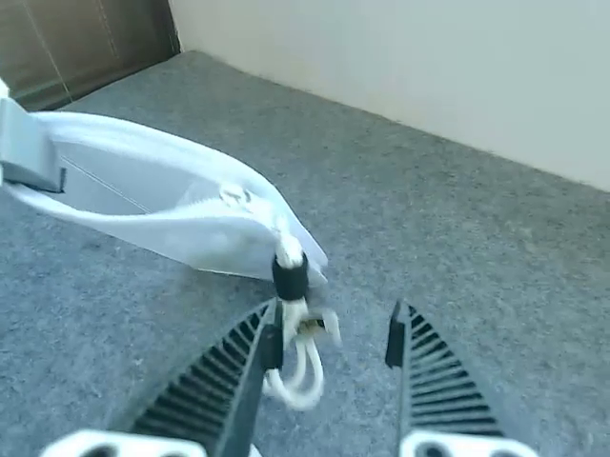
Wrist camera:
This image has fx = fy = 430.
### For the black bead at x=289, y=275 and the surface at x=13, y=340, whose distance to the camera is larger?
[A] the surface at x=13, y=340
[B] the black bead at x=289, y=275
A

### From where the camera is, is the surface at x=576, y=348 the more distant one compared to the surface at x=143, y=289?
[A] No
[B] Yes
A

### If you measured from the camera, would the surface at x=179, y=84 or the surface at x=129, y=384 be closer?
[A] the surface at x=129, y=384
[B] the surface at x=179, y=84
A

